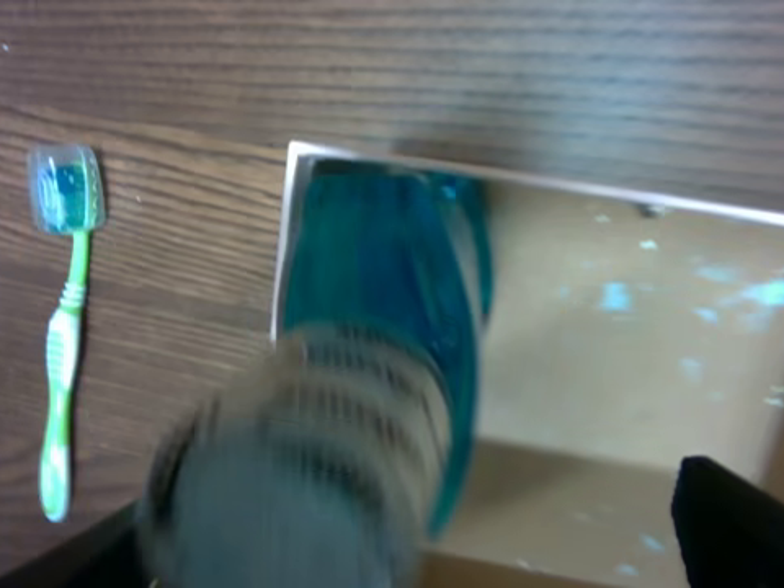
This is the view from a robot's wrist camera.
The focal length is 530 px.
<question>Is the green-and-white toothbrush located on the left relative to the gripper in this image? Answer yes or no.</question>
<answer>Yes</answer>
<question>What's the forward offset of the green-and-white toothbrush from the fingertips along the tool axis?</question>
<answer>14.2 centimeters</answer>
